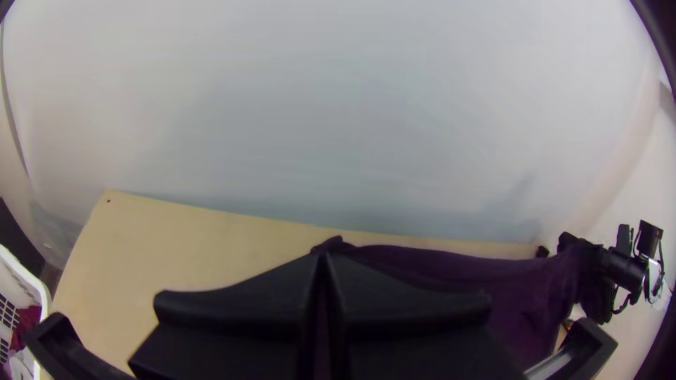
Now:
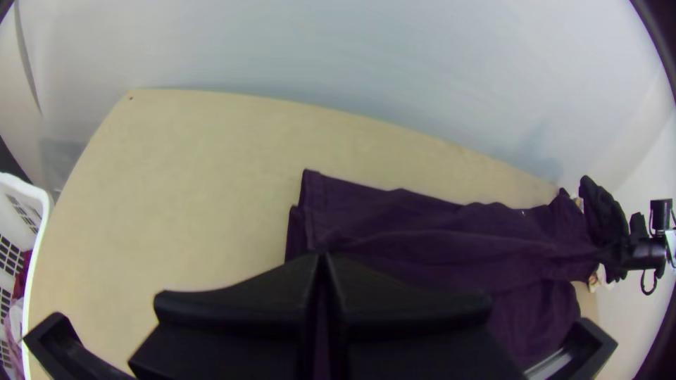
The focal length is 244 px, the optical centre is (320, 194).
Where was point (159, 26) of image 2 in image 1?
[126, 137]
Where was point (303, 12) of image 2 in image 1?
[258, 132]
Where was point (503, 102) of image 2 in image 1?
[472, 187]
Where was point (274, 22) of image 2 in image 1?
[232, 143]
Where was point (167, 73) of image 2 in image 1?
[139, 181]
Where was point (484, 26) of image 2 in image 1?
[451, 119]
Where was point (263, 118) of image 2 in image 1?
[228, 238]
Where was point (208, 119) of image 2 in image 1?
[178, 238]
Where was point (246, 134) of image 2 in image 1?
[212, 257]
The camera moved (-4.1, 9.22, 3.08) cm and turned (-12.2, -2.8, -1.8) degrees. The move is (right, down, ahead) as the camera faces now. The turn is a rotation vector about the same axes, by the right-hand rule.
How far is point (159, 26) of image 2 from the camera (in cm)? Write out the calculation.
In image 1: (126, 137)
Lens distortion: too large to triangulate
Estimated depth ≈ 22.7 cm
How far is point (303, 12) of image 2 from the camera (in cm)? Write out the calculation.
In image 1: (258, 132)
Lens distortion: too large to triangulate
Estimated depth ≈ 25.2 cm
